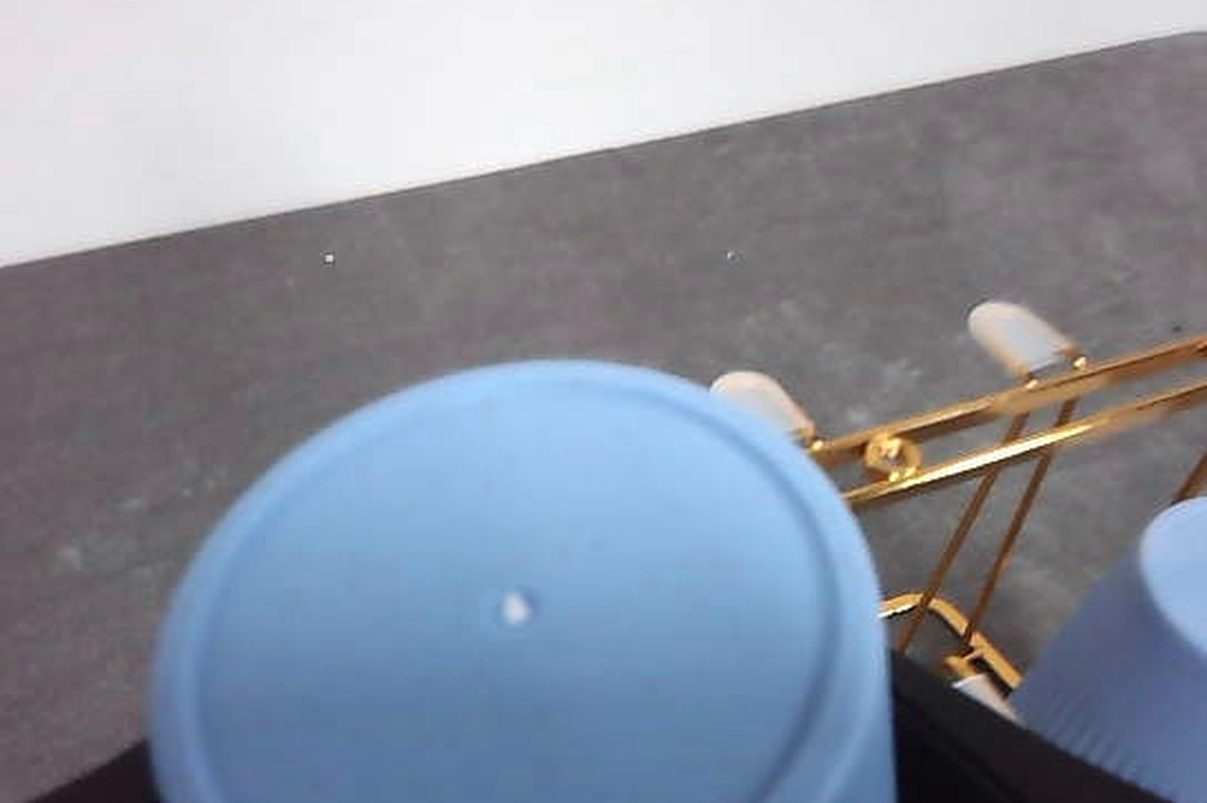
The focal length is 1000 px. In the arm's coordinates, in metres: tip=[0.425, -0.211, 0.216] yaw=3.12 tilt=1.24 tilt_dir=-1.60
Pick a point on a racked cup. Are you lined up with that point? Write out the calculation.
Racked cup: at (1179, 651)
Going straight down, the gripper lands at: (584, 668)
Error right in the picture ~ 0.124 m
Error up in the picture ~ 0.052 m
Picture right, in the arm's axes = (cos(yaw), sin(yaw)) = (cos(3.12), sin(3.12)) = (-1.000, 0.022)
Picture up, in the arm's axes = (-sin(yaw), cos(yaw)) = (-0.022, -1.000)
Move = error right * picture right + error up * picture up = 0.124 * (-1.000, 0.022) + 0.052 * (-0.022, -1.000) = (-0.125, -0.049) m
Target = tip + move = (0.425, -0.211) + (-0.125, -0.049) = (0.300, -0.260) m
Length of the move = sqrt((-0.125)**2 + (-0.049)**2) = 0.134 m
Lined up (within 0.02 m)? 0.134 >= 0.02, so no
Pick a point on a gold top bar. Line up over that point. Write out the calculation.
Gold top bar: at (1057, 398)
Going straight down, the gripper lands at: (584, 668)
Error right in the picture ~ 0.115 m
Error up in the picture ~ 0.113 m
Picture right, in the arm's axes = (cos(yaw), sin(yaw)) = (cos(3.12), sin(3.12)) = (-1.000, 0.022)
Picture up, in the arm's axes = (-sin(yaw), cos(yaw)) = (-0.022, -1.000)
Move = error right * picture right + error up * picture up = 0.115 * (-1.000, 0.022) + 0.113 * (-0.022, -1.000) = (-0.117, -0.110) m
Target = tip + move = (0.425, -0.211) + (-0.117, -0.110) = (0.308, -0.321) m
Length of the move = sqrt((-0.117)**2 + (-0.110)**2) = 0.161 m
Lined up before moving (within 0.02 m)? 0.161 >= 0.02, so no
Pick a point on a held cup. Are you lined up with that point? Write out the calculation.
Held cup: at (526, 697)
Going straight down, the gripper lands at: (584, 668)
Error right in the picture ~ -0.005 m
Error up in the picture ~ -0.036 m
Picture right, in the arm's axes = (cos(yaw), sin(yaw)) = (cos(3.12), sin(3.12)) = (-1.000, 0.022)
Picture up, in the arm's axes = (-sin(yaw), cos(yaw)) = (-0.022, -1.000)
Move = error right * picture right + error up * picture up = -0.005 * (-1.000, 0.022) + (-0.036) * (-0.022, -1.000) = (0.006, 0.036) m
Target = tip + move = (0.425, -0.211) + (0.006, 0.036) = (0.431, -0.175) m
Length of the move = sqrt(0.006**2 + 0.036**2) = 0.036 m
Lined up (within 0.02 m)? 0.036 >= 0.02, so no
